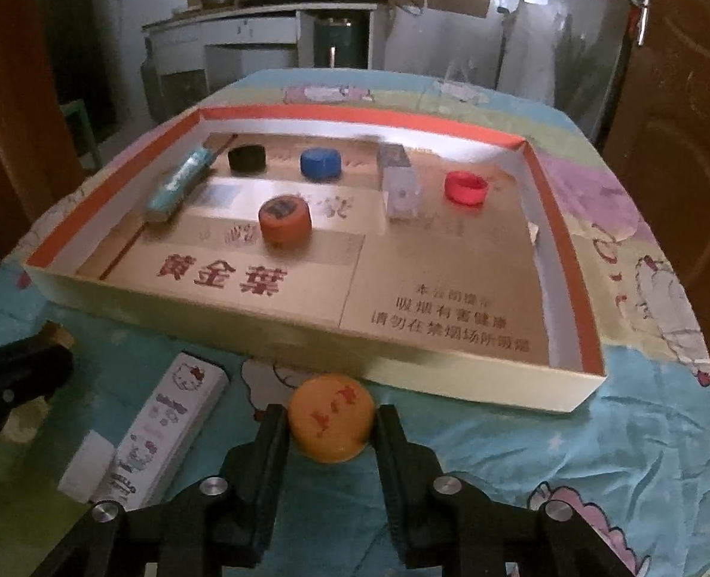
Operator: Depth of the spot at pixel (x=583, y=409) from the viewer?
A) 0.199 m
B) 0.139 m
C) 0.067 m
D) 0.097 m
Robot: B) 0.139 m
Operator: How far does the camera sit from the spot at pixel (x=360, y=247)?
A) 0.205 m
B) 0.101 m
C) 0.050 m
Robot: A) 0.205 m
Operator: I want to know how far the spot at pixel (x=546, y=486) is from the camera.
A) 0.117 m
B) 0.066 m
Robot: A) 0.117 m
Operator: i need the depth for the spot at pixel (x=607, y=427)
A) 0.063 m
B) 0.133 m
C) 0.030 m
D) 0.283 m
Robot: B) 0.133 m
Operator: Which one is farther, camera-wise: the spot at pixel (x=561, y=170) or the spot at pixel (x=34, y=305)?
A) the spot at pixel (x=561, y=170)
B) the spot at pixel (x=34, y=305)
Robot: A) the spot at pixel (x=561, y=170)
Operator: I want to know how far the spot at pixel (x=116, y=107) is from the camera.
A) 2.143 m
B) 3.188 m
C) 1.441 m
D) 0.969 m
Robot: A) 2.143 m
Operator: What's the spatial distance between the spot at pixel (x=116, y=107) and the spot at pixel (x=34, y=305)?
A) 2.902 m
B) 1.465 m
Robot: A) 2.902 m
